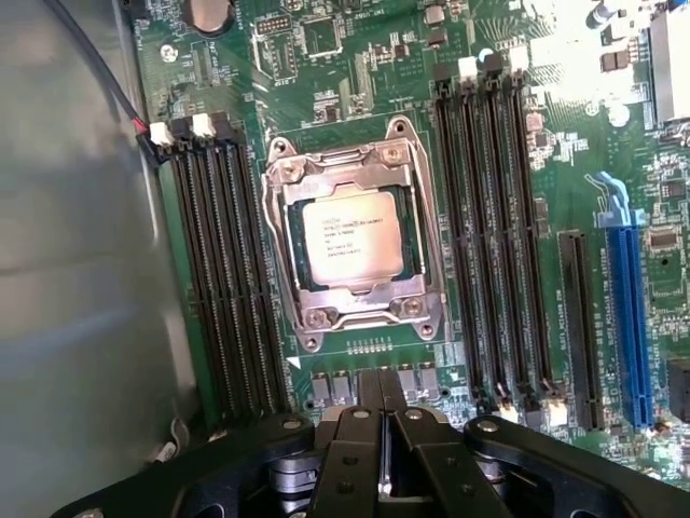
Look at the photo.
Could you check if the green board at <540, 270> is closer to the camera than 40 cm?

Yes.

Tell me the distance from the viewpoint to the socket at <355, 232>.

19.1 cm.

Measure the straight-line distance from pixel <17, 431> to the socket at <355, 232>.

13.7 cm.

